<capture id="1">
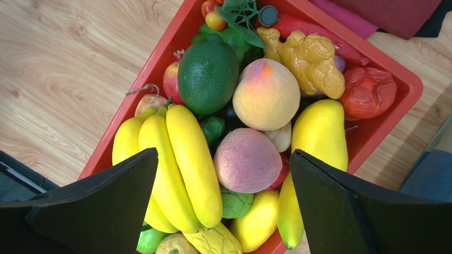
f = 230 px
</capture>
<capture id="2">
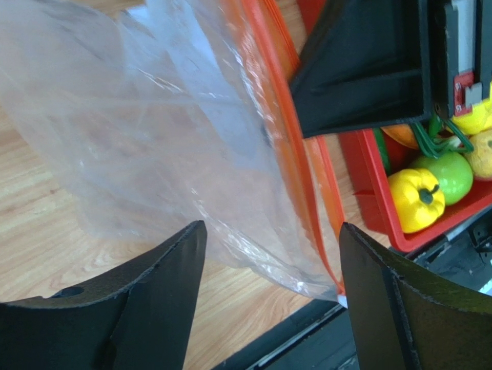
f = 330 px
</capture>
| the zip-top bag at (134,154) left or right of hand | Left. |
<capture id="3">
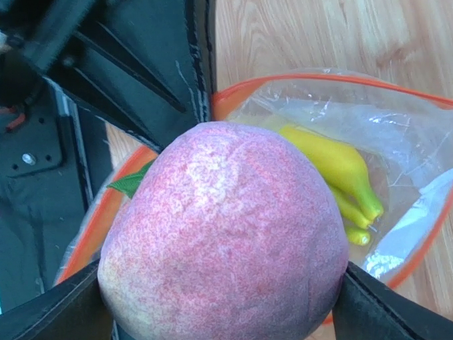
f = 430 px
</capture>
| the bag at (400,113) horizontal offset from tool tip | Right: 16.1cm. |
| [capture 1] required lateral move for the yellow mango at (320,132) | Right. |
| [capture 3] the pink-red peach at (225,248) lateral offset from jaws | Right: 0.2cm. |
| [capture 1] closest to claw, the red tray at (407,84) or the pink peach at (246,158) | The pink peach. |
